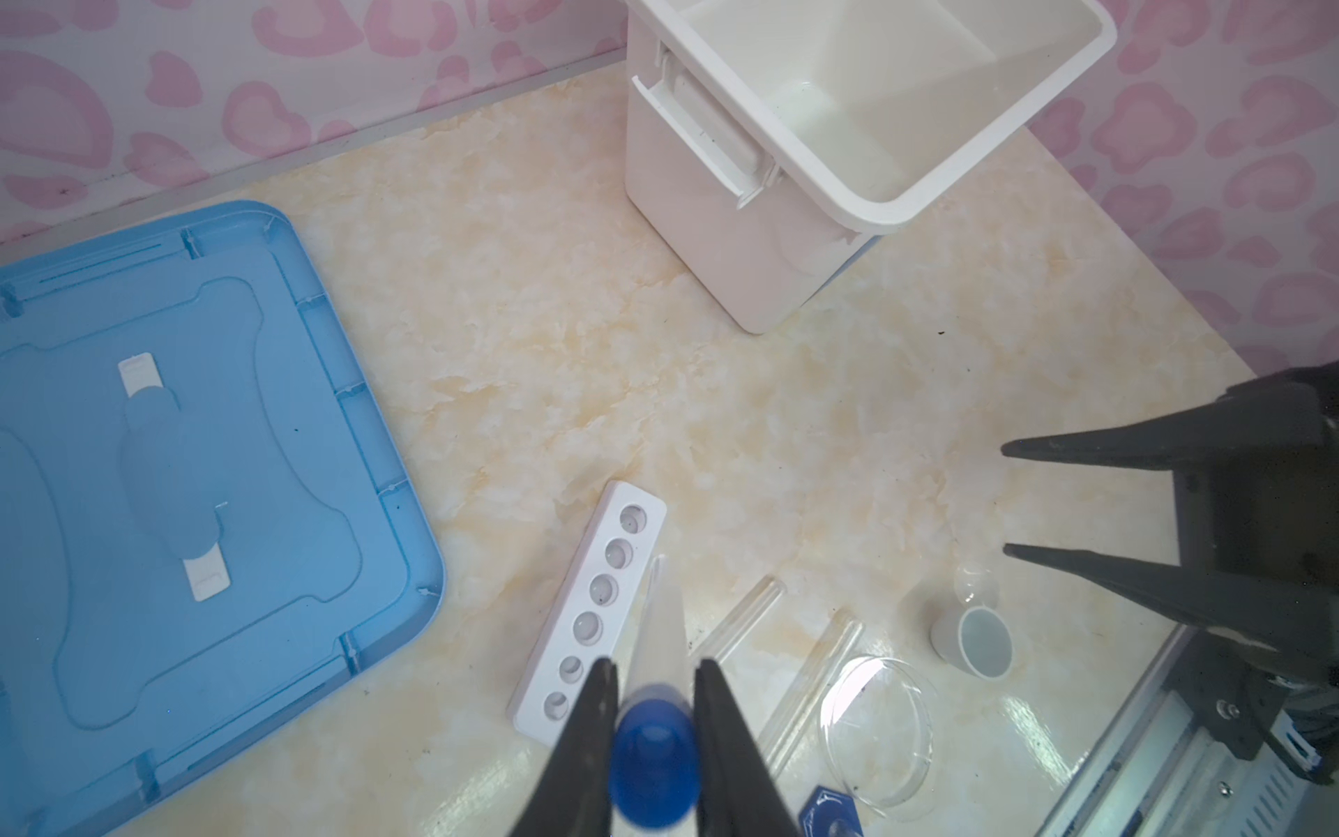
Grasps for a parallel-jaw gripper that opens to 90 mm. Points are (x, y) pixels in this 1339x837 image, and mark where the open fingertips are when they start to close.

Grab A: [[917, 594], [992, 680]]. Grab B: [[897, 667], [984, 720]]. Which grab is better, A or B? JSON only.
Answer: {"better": "A", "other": "misses"}

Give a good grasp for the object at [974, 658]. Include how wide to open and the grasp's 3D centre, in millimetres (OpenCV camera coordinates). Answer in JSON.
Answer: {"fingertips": [[948, 591], [960, 691]], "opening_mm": 65, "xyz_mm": [227, 156, 351]}

